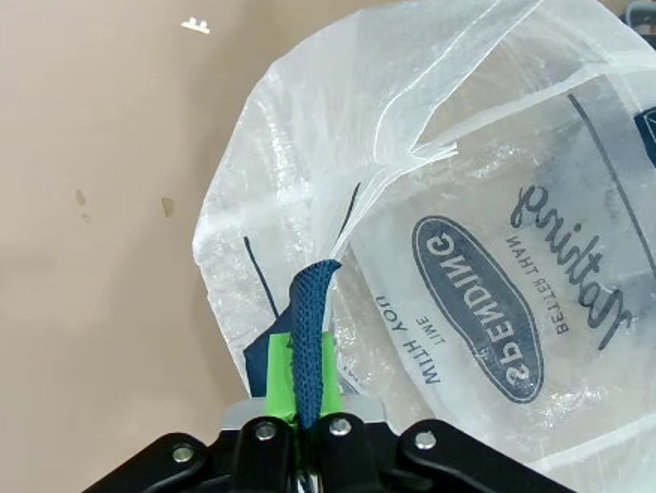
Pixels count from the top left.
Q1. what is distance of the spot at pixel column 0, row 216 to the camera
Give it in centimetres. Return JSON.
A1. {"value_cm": 31.8}

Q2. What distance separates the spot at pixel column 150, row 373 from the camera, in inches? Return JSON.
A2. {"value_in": 13.5}

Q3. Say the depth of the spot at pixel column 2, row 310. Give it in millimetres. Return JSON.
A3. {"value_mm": 313}

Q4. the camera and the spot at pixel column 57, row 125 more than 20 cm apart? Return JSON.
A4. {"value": true}

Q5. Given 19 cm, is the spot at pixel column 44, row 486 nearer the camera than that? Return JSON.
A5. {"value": false}

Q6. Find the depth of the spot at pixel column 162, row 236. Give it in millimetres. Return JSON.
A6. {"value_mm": 354}

